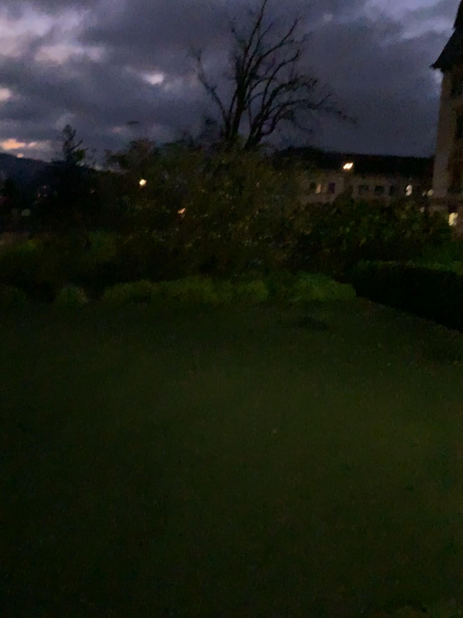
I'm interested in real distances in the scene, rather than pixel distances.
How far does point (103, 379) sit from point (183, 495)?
186 cm

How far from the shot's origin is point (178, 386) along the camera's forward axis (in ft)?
14.0

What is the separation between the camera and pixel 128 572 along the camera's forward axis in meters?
2.14

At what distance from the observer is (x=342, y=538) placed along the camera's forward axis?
93.8 inches

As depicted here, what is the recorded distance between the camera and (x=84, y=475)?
2859 mm

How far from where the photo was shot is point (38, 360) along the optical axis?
4.69 metres

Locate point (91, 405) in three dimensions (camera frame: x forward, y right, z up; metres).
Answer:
(3.79, -1.02, -0.76)

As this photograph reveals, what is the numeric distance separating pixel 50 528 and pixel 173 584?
0.68 meters

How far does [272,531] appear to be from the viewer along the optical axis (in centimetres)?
242

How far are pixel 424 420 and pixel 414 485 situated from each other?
1006 millimetres

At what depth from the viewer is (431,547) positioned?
235cm

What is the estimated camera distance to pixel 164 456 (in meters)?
3.11

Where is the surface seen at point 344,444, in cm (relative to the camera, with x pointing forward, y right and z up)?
(334, 74, -92)

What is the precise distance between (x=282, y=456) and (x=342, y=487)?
46 centimetres

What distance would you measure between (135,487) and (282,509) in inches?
31.1

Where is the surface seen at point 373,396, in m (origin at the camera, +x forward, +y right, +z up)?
(4.26, 1.19, -0.78)

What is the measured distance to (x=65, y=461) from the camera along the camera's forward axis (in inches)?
119
